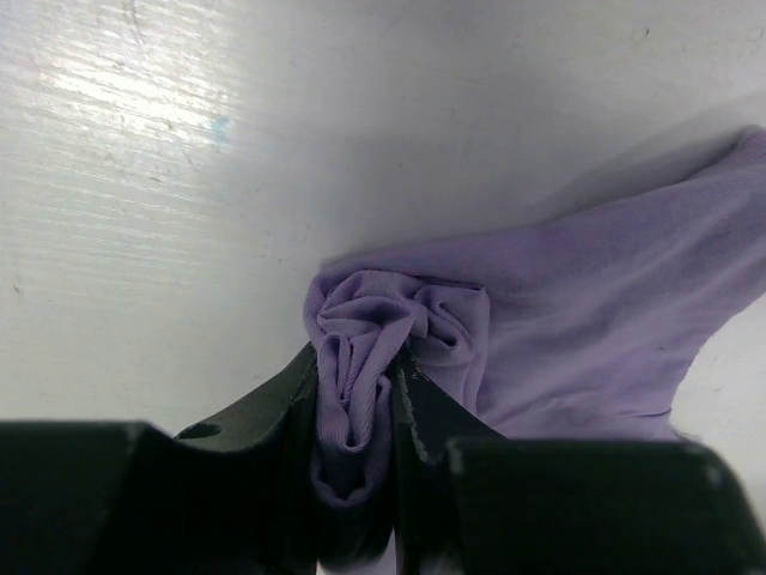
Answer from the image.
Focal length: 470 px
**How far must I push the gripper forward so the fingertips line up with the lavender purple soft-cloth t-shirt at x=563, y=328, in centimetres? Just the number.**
1.1

